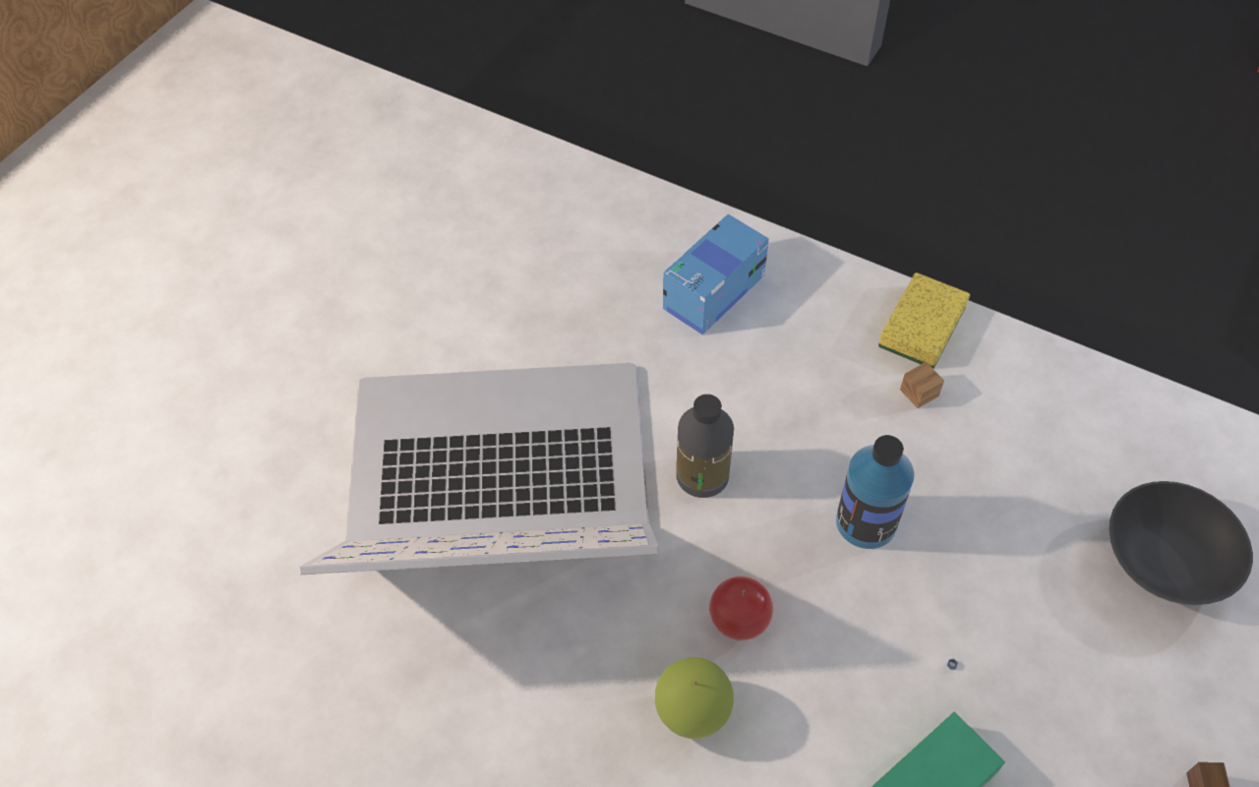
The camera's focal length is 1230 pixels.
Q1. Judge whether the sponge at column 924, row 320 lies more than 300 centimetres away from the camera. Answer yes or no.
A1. no

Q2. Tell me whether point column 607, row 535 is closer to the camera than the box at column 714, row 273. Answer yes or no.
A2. yes

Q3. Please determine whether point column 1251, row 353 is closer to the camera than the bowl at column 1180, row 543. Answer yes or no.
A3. no

